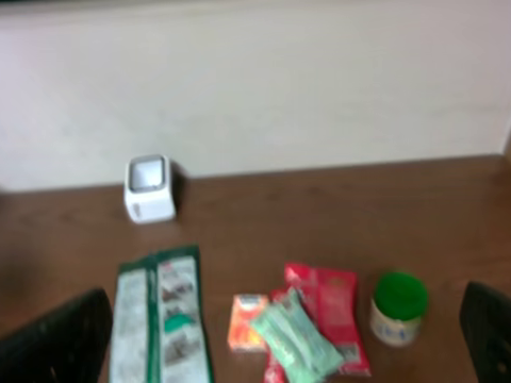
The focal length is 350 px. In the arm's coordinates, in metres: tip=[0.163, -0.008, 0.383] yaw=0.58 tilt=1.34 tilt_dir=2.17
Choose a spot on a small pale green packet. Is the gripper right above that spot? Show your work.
Small pale green packet: at (309, 357)
Where the gripper would land: below the image
Gap right in the image ≈ 0.008 m
Gap up in the image ≈ 0.153 m
Image right, in the arm's axes = (cos(yaw), sin(yaw)) = (cos(0.58), sin(0.58)) = (0.836, 0.548)
Image up, in the arm's axes = (-sin(yaw), cos(yaw)) = (-0.548, 0.836)
Move = gap right × image right + gap up × image up = 0.008 × (0.836, 0.548) + 0.153 × (-0.548, 0.836) = (-0.077, 0.132) m
Target = tip + move = (0.163, -0.008) + (-0.077, 0.132) = (0.086, 0.124) m
Length of the move = √((-0.077)² + 0.132²) = 0.153 m
Lined up (within 0.02 m)? 0.153 ≥ 0.02, so no
